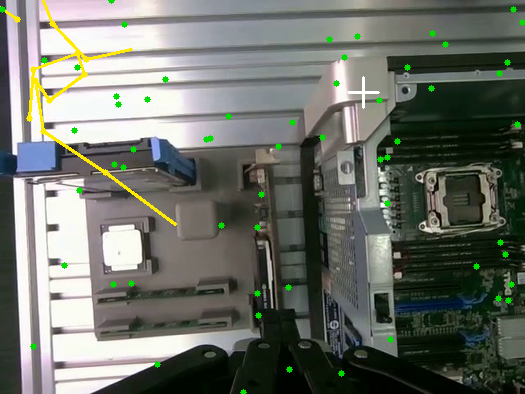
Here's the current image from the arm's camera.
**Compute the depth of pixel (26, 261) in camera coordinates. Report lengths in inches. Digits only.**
14.6

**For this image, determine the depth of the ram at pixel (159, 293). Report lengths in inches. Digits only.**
14.1

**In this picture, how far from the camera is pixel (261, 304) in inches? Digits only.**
11.8

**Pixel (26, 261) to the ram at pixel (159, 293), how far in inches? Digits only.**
6.4

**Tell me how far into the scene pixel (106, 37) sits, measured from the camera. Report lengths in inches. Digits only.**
15.1

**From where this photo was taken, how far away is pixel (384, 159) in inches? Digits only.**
14.4

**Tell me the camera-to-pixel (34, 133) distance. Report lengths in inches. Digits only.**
14.8

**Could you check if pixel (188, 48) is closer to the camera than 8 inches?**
no

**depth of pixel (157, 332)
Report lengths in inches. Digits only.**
14.4

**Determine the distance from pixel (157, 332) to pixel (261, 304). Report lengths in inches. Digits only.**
5.8

